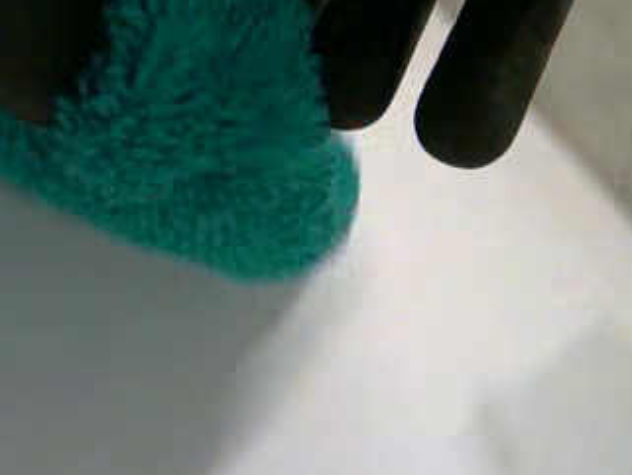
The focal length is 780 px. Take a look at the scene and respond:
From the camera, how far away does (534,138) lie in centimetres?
50.7

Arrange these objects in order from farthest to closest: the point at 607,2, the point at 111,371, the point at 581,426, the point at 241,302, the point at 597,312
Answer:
the point at 607,2
the point at 597,312
the point at 581,426
the point at 241,302
the point at 111,371

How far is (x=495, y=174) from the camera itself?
41.4 cm

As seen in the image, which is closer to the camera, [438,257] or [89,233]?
[89,233]

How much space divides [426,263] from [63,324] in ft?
0.532

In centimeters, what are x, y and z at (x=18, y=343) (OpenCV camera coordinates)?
(-6.2, 2.2, 15.8)

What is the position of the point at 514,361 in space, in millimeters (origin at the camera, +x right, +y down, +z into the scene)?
(72, 44, 300)

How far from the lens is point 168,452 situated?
0.170m

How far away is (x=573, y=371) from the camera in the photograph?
329 mm

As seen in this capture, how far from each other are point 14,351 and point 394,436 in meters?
0.113

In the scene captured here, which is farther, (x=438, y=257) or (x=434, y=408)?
(x=438, y=257)

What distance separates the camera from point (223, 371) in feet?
0.639

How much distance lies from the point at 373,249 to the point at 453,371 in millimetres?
48

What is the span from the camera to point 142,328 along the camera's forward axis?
185mm

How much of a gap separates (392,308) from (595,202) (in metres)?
0.296

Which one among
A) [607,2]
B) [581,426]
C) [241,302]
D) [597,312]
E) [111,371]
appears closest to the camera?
[111,371]

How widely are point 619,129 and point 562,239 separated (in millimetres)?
226

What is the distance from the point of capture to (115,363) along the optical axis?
0.567ft

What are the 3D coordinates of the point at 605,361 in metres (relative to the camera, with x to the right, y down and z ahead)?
(0.123, 0.052, 0.357)

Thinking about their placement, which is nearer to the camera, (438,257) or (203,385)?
(203,385)

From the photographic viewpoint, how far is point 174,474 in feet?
0.549

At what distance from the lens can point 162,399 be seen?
0.177 m

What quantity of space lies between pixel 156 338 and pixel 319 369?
2.11 inches
